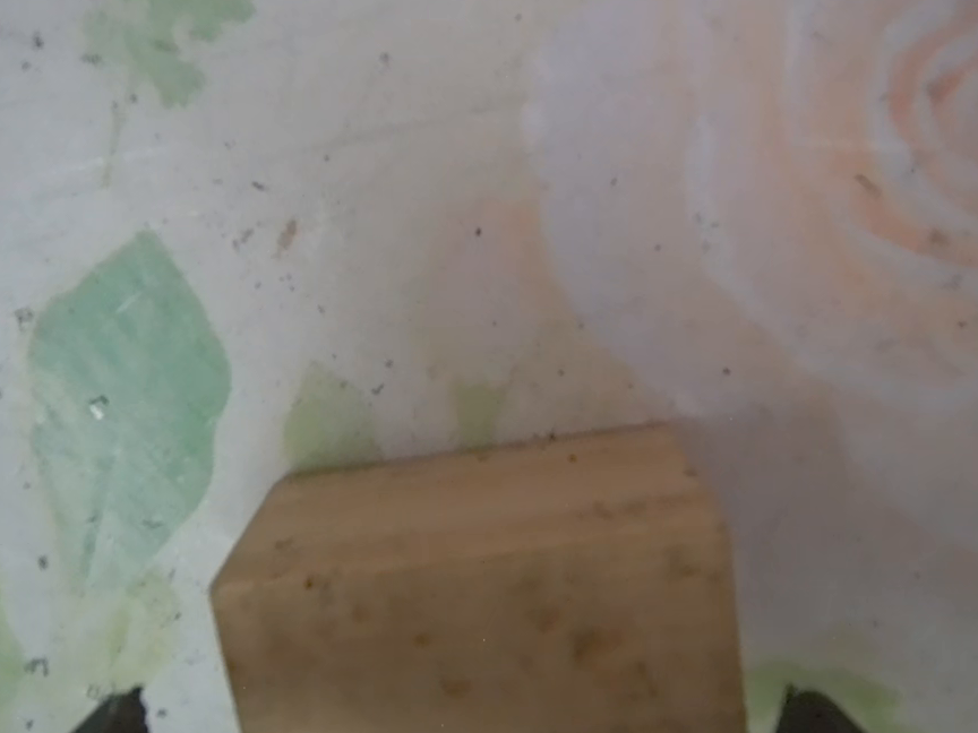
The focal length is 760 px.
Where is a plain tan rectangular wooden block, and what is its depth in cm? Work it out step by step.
Location: (472, 614)
Endpoints: (222, 649), (731, 584)
Size in the image = √((731 − 222)² + (649 − 584)²) = 513 px
Real size ≈ 6.1 cm
Distance from the camera = focal length × real size ÷ size in the image = 760 × 6.1 ÷ 513 = 9.0 cm
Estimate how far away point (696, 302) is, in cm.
10.9
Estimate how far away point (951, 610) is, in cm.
11.6
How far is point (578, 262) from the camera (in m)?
0.108
